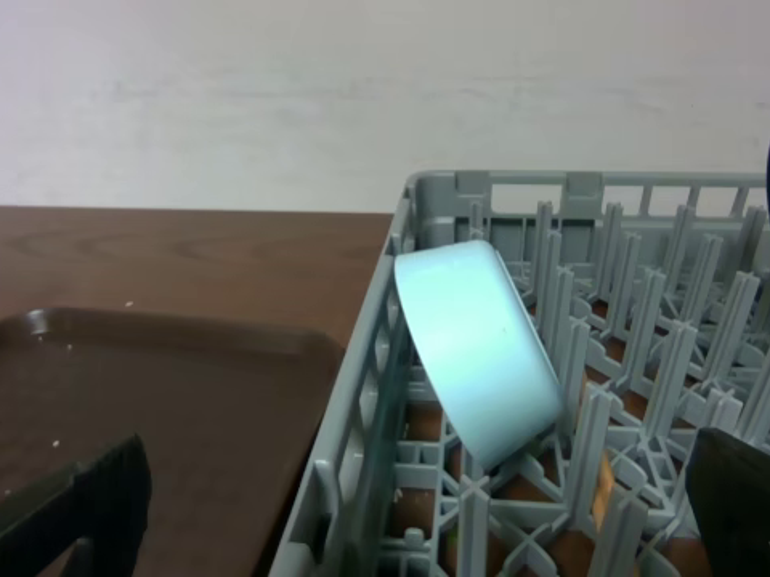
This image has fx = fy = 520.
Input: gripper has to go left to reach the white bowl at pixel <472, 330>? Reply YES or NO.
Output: NO
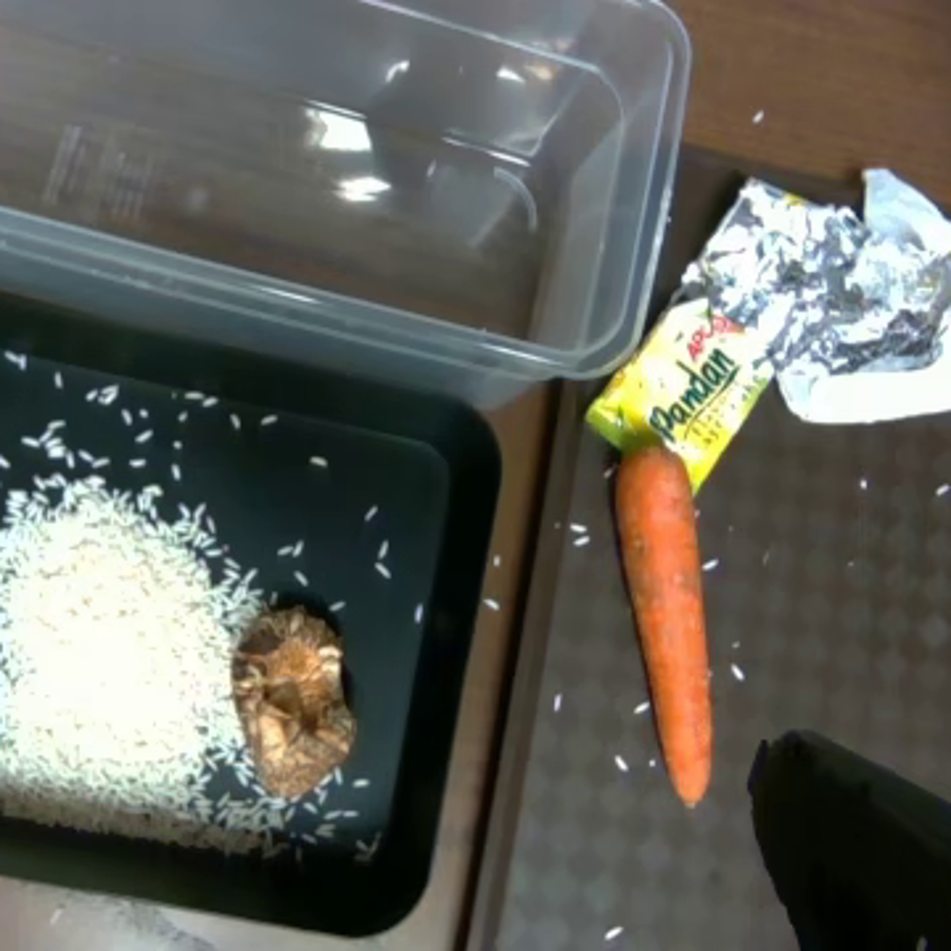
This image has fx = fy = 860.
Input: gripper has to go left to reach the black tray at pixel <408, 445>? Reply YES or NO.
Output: NO
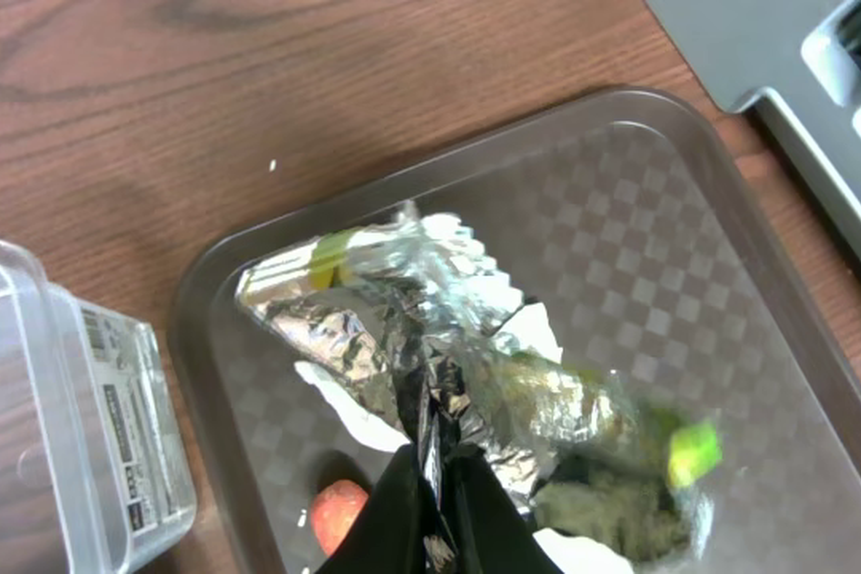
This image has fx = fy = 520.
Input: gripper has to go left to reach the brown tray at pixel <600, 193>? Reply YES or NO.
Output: NO
